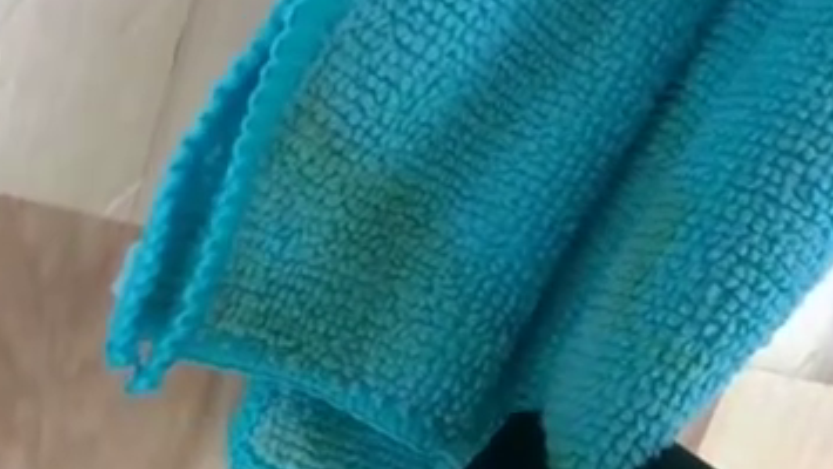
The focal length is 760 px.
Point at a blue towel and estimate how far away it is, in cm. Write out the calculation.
Position in the image: (590, 439)
Edges: (263, 26), (796, 303)
Span in pixels = √((796 − 263)² + (303 − 26)²) = 601 px
Physical span ≈ 7.3 cm
Depth = focal length × physical span / span in pixels = 760 × 7.3 / 601 = 9.2 cm
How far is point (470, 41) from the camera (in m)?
0.096
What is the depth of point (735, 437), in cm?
15.2
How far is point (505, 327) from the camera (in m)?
0.102
